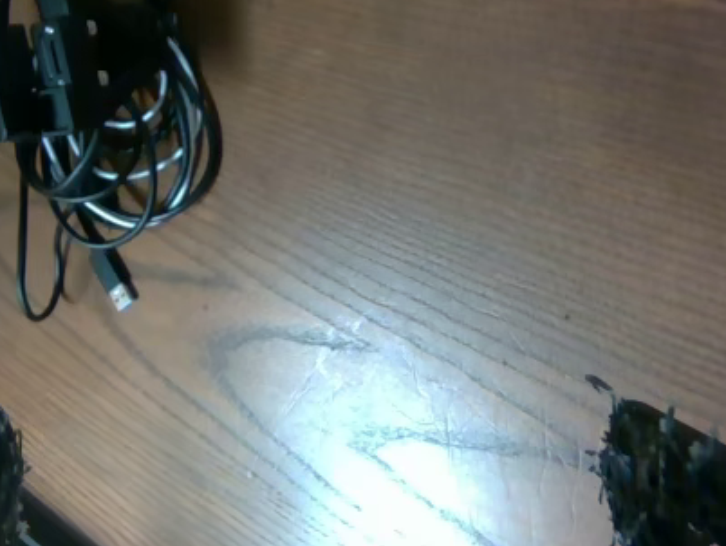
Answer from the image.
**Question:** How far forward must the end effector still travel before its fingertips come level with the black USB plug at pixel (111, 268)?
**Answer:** about 23.1 centimeters

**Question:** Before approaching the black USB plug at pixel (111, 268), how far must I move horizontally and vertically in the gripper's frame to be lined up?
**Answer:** left: 11.1 centimeters, then down: 8.0 centimeters

